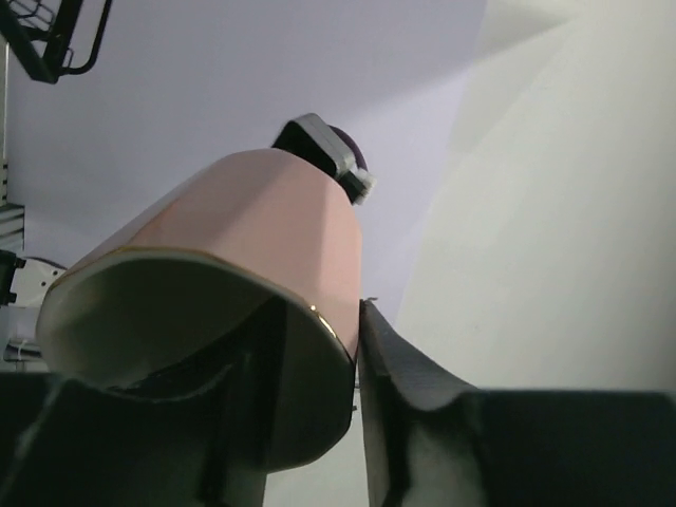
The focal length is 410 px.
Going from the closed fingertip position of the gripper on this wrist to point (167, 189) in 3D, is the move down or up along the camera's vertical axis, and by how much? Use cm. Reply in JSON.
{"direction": "up", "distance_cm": 15.8}

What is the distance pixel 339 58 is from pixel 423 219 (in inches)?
16.94

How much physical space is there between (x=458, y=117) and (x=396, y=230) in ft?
1.068

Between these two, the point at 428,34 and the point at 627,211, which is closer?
the point at 428,34

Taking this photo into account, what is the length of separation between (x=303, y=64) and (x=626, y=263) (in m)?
1.131

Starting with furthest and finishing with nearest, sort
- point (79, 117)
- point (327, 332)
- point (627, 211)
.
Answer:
point (627, 211) > point (79, 117) > point (327, 332)

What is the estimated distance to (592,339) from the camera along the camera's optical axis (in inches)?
51.83

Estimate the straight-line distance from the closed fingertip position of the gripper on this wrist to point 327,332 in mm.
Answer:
35

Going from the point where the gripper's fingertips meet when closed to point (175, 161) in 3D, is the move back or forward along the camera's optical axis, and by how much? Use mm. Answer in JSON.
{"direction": "forward", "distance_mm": 708}

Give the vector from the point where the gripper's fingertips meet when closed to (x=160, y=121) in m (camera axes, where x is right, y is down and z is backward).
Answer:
(-0.351, -0.289, -0.681)

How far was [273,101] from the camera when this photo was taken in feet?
2.851

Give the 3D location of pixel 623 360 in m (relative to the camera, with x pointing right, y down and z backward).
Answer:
(0.963, 0.350, -1.371)

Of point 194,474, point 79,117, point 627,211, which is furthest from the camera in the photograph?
point 627,211

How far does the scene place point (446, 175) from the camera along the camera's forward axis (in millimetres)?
1075

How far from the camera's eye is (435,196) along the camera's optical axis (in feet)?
3.549

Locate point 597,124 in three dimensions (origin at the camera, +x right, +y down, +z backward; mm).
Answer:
(713, -361, -1119)

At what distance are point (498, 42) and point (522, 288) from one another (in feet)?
2.204

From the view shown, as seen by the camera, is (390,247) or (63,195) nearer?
(63,195)

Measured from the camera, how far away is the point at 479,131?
1060mm

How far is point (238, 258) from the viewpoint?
0.370 feet

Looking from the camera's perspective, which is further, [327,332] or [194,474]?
[327,332]

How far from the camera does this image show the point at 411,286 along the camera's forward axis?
1.136 metres

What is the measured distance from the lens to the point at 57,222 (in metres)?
0.843

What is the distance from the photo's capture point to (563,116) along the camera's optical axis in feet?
3.597

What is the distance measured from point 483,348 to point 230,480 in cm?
127.5

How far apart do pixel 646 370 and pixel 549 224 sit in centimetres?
70.3

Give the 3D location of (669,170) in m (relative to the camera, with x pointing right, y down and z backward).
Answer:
(0.975, -0.251, -1.198)
